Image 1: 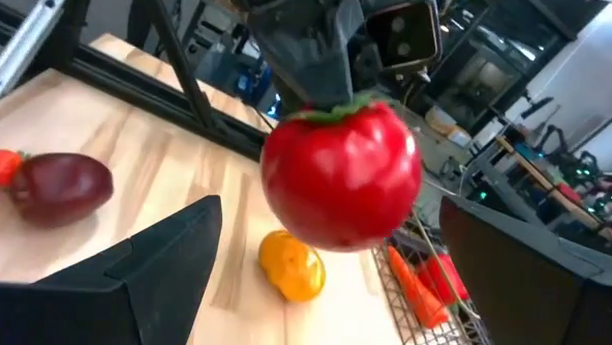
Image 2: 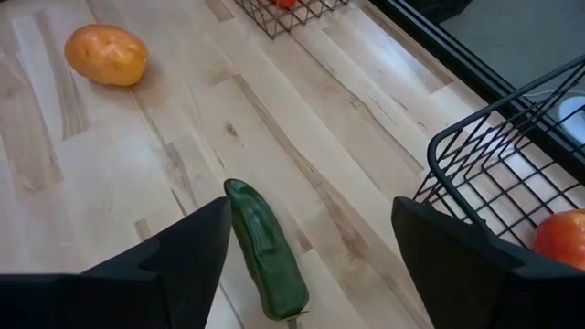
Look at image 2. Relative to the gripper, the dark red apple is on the right.
